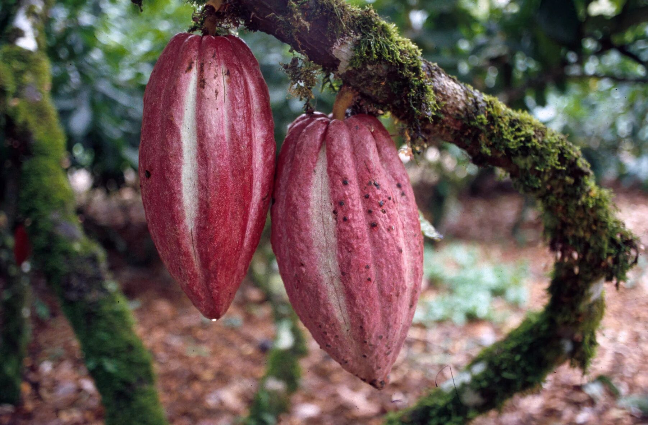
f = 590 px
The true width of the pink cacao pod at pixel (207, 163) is 8.9 cm.
